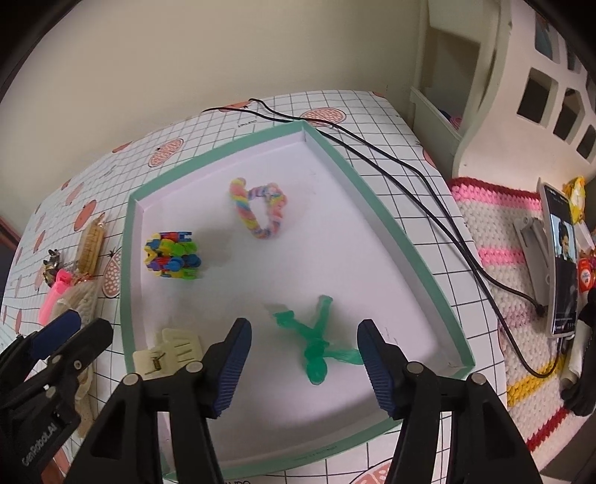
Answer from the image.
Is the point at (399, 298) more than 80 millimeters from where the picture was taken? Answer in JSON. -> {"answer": true}
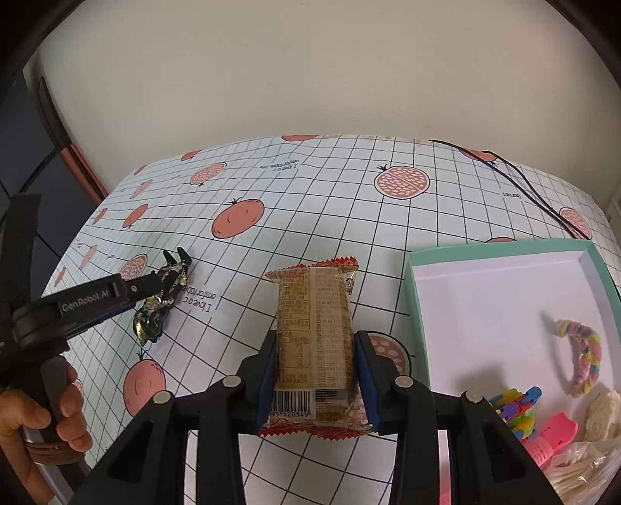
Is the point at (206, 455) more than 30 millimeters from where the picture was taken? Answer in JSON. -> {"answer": true}
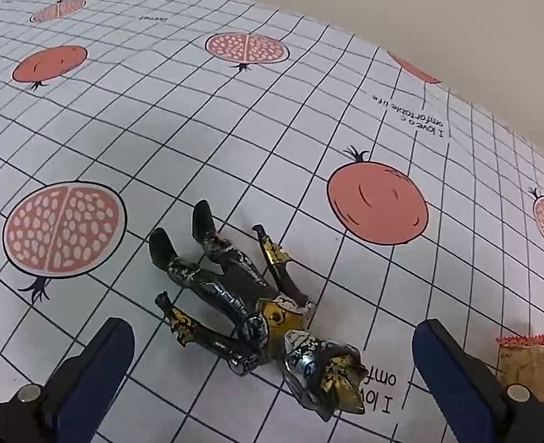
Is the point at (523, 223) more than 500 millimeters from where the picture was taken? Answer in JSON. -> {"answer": false}
